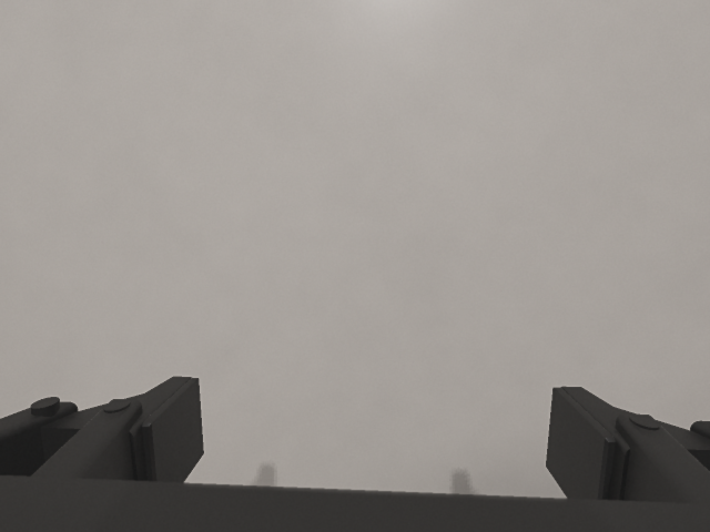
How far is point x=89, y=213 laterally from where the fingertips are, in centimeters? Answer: That's 14.8 cm to the left.
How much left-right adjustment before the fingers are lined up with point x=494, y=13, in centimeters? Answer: It's 5.4 cm to the right.
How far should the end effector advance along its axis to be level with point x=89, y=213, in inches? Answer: That'd be 3.9 in.
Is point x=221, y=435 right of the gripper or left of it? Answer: Left, I think.
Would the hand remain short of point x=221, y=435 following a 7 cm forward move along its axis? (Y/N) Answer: Y.
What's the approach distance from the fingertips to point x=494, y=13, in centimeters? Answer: Around 9.6 cm forward.
